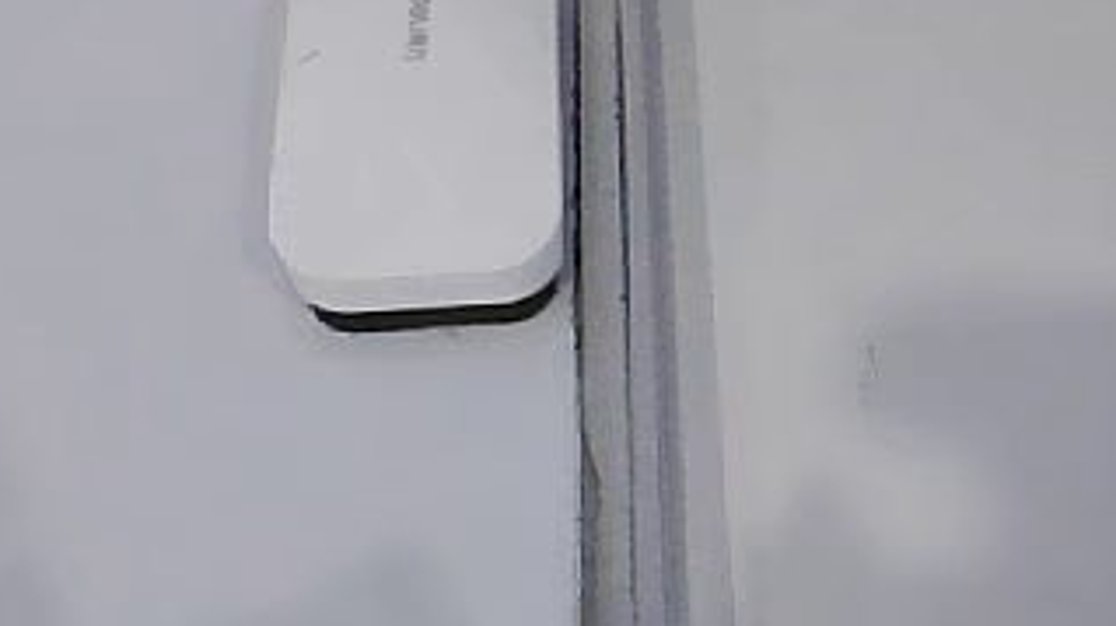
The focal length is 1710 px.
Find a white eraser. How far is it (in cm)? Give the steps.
Location: (418, 131)
Edge pixels: (281, 101), (558, 101)
Apparent span = 558 − 281 = 277 px
Actual span ≈ 6.0 cm
Distance from the camera = focal length × actual span / apparent span = 1710 × 6.0 / 277 = 37.0 cm
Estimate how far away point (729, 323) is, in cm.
35.4
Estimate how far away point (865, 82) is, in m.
0.399
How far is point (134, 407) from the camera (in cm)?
33.7
